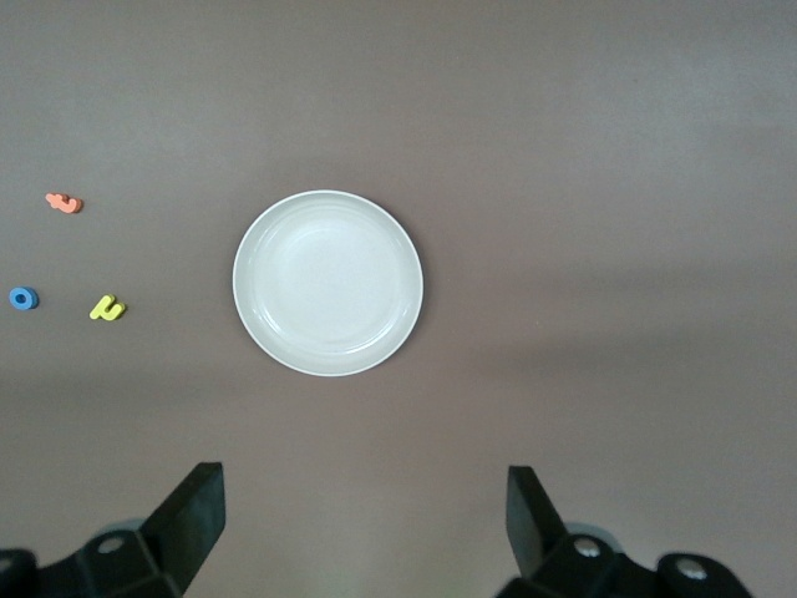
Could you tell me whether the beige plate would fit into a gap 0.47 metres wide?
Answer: yes
